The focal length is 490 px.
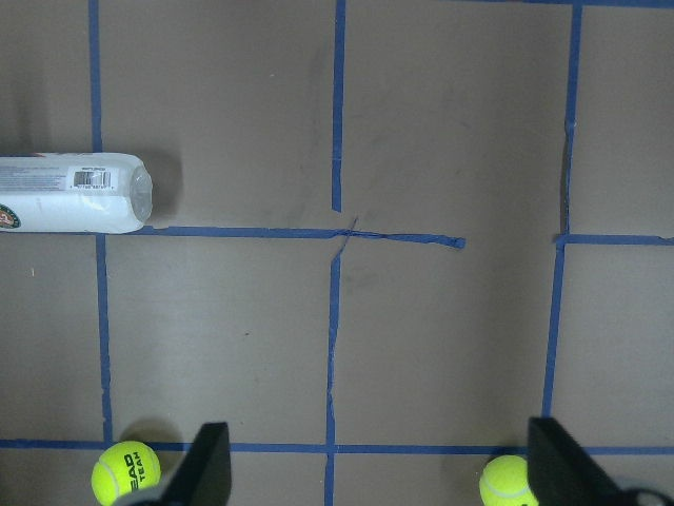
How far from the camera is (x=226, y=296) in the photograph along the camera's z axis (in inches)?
20.42

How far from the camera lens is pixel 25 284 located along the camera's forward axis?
1.682ft

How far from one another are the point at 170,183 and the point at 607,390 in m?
0.522

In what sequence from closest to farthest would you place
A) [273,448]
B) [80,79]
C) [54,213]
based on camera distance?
[54,213]
[80,79]
[273,448]

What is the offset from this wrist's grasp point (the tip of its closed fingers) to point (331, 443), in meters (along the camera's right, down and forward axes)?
(-0.020, 0.151, 0.381)

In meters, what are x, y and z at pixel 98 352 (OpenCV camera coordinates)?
(-0.257, 0.105, 0.523)

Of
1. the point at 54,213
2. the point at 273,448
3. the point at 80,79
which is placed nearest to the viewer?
the point at 54,213

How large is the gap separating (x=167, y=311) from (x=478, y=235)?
0.338m

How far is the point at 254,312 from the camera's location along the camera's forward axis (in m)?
0.521

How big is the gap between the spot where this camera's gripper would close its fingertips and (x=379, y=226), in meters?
0.364

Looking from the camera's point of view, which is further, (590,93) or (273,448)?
(273,448)

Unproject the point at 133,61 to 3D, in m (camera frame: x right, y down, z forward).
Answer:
(-0.204, -0.192, 0.486)

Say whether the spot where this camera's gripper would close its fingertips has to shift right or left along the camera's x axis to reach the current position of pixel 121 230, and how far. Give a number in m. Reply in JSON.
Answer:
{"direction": "left", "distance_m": 0.215}

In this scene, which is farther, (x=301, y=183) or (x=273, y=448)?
(x=273, y=448)

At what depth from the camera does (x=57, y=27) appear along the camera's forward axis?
0.480 meters

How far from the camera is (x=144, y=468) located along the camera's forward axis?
0.494 m

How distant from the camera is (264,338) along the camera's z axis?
20.68 inches

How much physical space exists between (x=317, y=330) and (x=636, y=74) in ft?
1.383

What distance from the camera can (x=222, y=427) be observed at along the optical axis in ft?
0.459

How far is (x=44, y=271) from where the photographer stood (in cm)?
51.1

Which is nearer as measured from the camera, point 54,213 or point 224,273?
point 54,213

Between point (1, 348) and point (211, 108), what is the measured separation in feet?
1.118

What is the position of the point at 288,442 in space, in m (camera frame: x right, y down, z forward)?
(-0.056, 0.207, 0.541)

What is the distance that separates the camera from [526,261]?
52.0 cm

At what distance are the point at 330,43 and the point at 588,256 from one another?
1.142 feet

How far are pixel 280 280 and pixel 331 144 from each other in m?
0.151

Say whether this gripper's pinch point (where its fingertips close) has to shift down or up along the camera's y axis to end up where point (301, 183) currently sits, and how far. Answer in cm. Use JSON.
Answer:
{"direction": "up", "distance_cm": 13.1}
